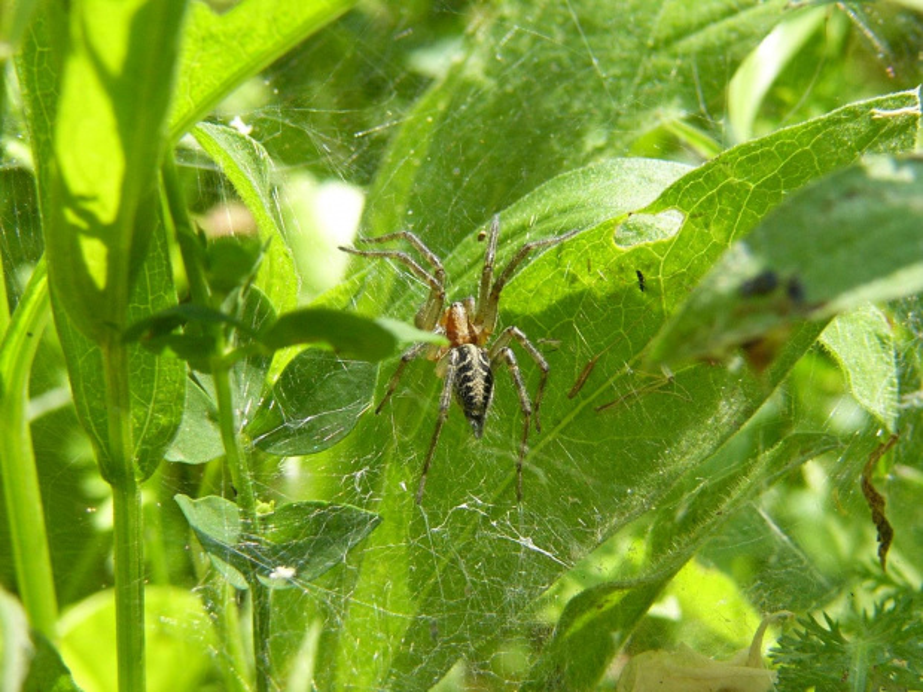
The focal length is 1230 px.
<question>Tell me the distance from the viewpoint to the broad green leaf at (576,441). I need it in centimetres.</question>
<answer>roughly 10.3 centimeters</answer>
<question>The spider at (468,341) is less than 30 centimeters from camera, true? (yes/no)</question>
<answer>yes</answer>
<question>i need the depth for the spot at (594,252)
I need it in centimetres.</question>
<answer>roughly 9.8 centimeters</answer>
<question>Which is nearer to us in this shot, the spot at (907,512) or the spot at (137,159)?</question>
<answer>the spot at (137,159)</answer>
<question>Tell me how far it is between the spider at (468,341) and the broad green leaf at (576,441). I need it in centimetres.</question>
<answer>roughly 2.8 centimeters</answer>
